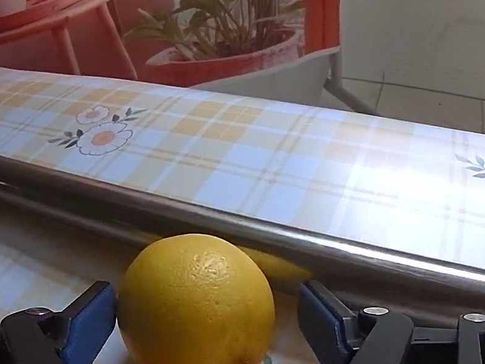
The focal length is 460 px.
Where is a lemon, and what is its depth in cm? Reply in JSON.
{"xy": [195, 302], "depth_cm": 11.9}
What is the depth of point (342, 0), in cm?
110.9
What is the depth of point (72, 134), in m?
0.33
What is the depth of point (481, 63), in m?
1.05
